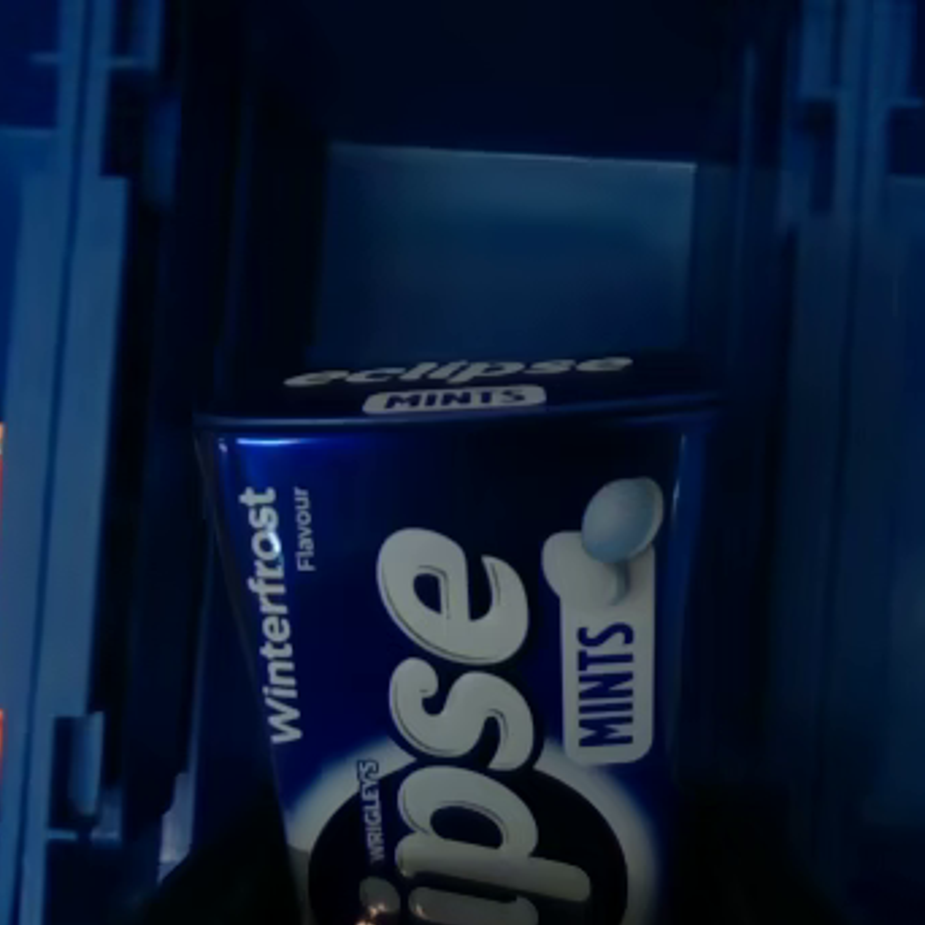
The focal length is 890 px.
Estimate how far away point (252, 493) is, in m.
0.066
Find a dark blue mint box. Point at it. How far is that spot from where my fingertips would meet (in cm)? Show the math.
Where the fingertips would meet: at (521, 759), depth ≈ 9.8 cm
Dark blue mint box: at (466, 707), depth ≈ 6.9 cm
Forward = object depth - fingertip depth = 6.9 - 9.8 = -2.9 cm
Right of the fingertips ≈ -0.4 cm
Down from the fingertips ≈ -1.3 cm
Straight-line distance = √(forward² + right² + down²) = √((-2.9)² + (-0.4)² + (-1.3)²) = 3.2 cm
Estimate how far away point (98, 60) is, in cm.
10.7
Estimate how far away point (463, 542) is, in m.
0.066
